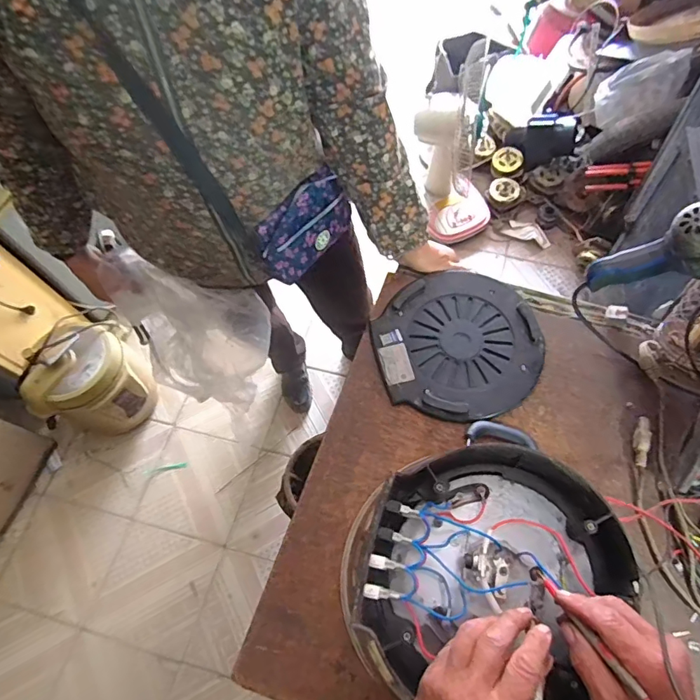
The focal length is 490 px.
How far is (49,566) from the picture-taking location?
1339mm

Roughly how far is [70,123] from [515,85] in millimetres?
1785

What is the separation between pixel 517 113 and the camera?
188.8cm

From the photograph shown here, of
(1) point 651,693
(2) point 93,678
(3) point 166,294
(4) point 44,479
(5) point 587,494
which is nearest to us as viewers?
(1) point 651,693

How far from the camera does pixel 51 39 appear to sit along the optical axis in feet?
1.765

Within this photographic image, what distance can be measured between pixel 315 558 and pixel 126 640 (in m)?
0.963

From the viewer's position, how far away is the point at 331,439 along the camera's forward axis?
2.180 ft

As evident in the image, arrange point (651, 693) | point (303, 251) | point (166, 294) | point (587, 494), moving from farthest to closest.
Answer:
point (166, 294), point (303, 251), point (587, 494), point (651, 693)

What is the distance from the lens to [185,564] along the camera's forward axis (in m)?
1.325

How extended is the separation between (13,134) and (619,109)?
167.8cm

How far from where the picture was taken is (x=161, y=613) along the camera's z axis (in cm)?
127.2

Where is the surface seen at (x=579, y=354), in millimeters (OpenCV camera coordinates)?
(333, 8, 677)

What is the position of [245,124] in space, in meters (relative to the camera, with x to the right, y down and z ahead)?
(-0.119, -0.262, 0.613)

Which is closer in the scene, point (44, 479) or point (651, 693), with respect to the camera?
point (651, 693)

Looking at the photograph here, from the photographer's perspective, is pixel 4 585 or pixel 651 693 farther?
pixel 4 585

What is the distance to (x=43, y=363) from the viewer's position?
1.331 meters

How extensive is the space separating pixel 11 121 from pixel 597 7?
1.992 metres

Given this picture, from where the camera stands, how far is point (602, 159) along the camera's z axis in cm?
171.1

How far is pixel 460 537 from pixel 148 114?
568mm

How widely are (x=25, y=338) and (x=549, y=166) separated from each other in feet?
5.843

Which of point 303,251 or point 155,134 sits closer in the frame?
point 155,134

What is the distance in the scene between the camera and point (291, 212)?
2.466 feet

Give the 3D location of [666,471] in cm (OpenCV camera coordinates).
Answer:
(41.1, 15.7, 58.6)
